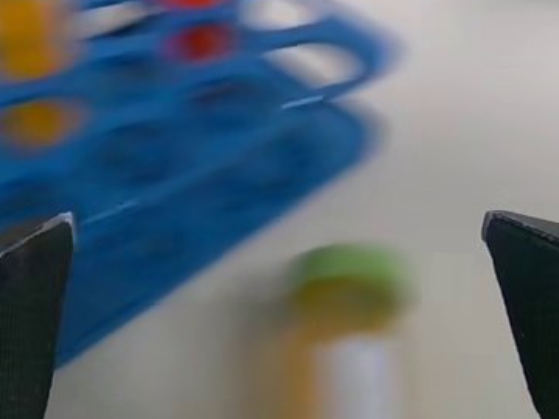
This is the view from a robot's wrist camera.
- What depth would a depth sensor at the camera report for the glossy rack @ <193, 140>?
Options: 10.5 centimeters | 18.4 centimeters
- 18.4 centimeters
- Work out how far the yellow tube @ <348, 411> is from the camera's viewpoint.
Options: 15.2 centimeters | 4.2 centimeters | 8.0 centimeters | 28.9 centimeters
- 15.2 centimeters
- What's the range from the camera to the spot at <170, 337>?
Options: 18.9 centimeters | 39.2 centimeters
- 18.9 centimeters
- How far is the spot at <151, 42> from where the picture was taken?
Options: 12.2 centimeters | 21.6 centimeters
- 21.6 centimeters
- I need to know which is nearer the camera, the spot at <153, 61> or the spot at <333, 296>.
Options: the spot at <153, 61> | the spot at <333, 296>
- the spot at <333, 296>
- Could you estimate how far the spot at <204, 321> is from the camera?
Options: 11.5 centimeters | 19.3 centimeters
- 19.3 centimeters
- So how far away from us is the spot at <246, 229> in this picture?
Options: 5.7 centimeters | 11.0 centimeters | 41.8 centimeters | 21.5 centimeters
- 21.5 centimeters
